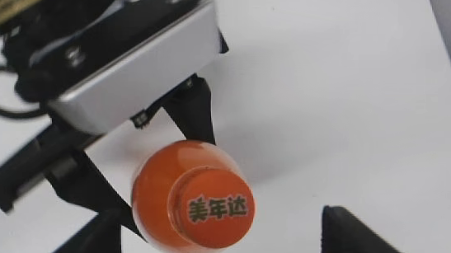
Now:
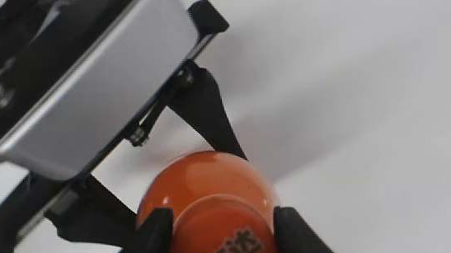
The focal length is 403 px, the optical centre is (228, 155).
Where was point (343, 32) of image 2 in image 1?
[309, 75]
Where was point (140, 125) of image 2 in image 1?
[145, 111]
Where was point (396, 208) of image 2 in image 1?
hidden
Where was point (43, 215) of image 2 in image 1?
[44, 176]
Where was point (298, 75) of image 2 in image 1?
[267, 104]
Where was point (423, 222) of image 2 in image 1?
hidden
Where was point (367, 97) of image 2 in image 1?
[321, 132]
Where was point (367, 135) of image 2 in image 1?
[317, 164]
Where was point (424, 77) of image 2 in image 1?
[368, 123]
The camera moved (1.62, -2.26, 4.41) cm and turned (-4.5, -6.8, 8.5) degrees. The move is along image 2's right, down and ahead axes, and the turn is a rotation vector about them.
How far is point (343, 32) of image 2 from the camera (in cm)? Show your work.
Match in image 1: (309, 75)
Lens distortion: small
Without the rotation = (309, 75) rotated by (4.5, 6.8, -8.5) degrees = (346, 23)
Parallax in y = 23 - 32 = -9 px, too small to triangulate
Depth ≈ 35.2 cm
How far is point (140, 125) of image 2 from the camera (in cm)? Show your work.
Match in image 1: (145, 111)
Lens distortion: small
Without the rotation = (145, 111) rotated by (4.5, 6.8, -8.5) degrees = (185, 89)
Parallax in x = 185 - 140 = 45 px
Pixels from centre = 185 - 228 = -43 px
Depth = (focal length * move right - pixels from centre * move ahead) / parallax = (403 * 1.62 - (-43) * 4.41) / 45 = (652.86 - (-189.63)) / 45 = 842.49 / 45 = 18.7 cm
